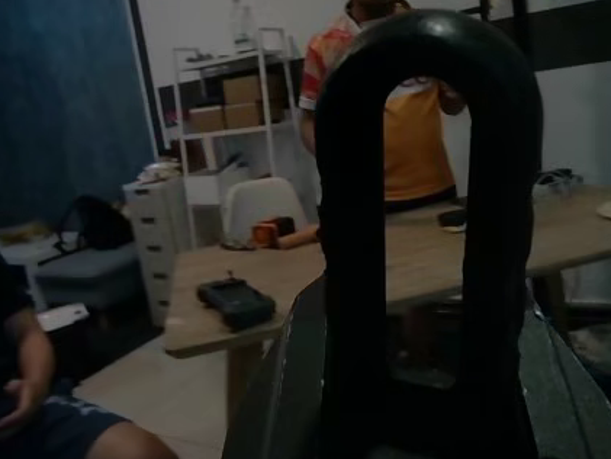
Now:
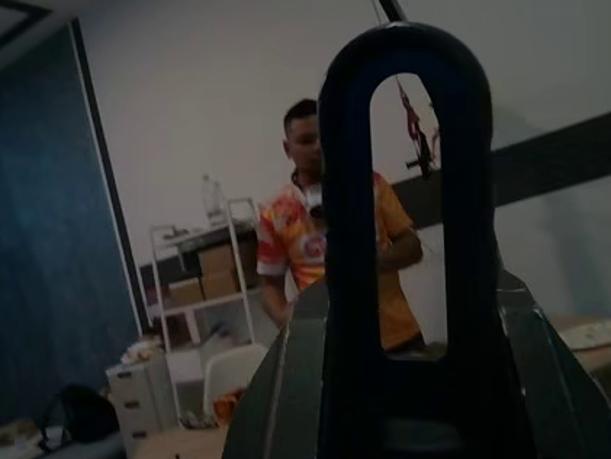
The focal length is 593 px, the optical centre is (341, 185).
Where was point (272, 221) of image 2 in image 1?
[321, 54]
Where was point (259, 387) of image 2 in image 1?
on the gripper
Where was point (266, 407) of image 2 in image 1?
on the gripper
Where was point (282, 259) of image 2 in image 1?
hidden
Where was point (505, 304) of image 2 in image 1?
on the gripper
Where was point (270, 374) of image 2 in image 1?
on the gripper
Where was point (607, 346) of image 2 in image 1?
out of view
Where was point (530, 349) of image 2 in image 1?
on the gripper
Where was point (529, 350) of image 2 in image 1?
on the gripper
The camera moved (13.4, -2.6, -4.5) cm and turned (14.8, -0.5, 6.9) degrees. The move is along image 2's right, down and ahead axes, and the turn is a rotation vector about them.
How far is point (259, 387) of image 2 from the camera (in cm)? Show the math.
In image 1: it moves with the camera, so can't triangulate
Estimated depth ≈ 7.8 cm
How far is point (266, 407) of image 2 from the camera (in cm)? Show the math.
In image 1: it moves with the camera, so can't triangulate
Estimated depth ≈ 7.3 cm
